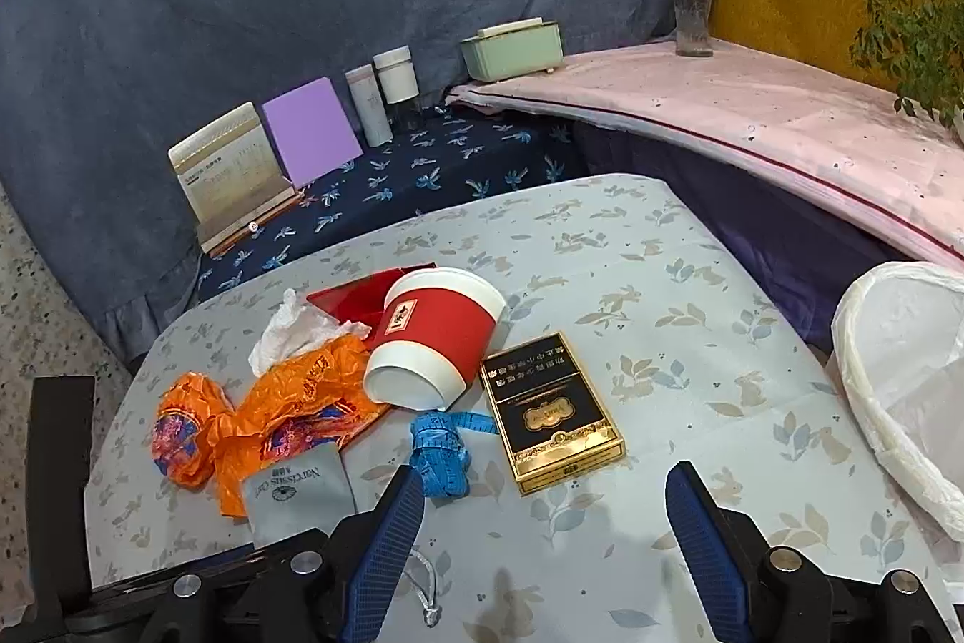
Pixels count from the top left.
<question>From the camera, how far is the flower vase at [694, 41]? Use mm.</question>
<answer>I'd say 830 millimeters.</answer>
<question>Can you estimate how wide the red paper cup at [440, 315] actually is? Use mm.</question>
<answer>64 millimeters</answer>
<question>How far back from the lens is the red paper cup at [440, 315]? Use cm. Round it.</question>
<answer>The depth is 25 centimeters.</answer>
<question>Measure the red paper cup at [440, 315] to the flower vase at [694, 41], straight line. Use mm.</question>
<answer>Looks like 1047 millimeters.</answer>
